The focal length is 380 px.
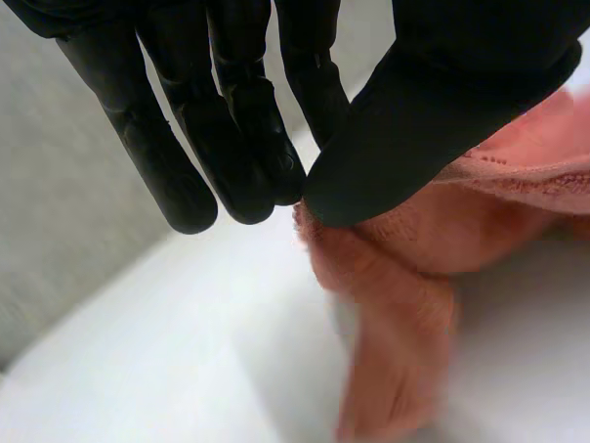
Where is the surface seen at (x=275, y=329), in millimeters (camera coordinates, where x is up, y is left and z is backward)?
(-91, 16, -322)

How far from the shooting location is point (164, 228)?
2.266ft

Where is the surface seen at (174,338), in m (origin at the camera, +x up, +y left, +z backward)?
(-0.123, 0.126, -0.398)

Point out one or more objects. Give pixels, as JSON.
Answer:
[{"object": "towel", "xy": [400, 283]}]

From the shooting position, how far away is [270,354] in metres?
0.301

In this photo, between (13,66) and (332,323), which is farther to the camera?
(13,66)

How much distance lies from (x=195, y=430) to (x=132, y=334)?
21.8 centimetres

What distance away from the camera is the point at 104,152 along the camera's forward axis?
623mm

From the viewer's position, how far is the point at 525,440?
17.9cm

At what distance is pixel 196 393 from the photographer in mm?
311

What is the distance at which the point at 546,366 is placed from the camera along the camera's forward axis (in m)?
0.199

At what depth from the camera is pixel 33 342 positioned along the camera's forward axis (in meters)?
0.640

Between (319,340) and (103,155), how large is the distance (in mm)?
512

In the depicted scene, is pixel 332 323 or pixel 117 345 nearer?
pixel 332 323

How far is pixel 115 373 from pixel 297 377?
246 millimetres

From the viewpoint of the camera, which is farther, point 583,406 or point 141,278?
point 141,278

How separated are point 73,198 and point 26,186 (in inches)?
2.59

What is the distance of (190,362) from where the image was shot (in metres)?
0.349
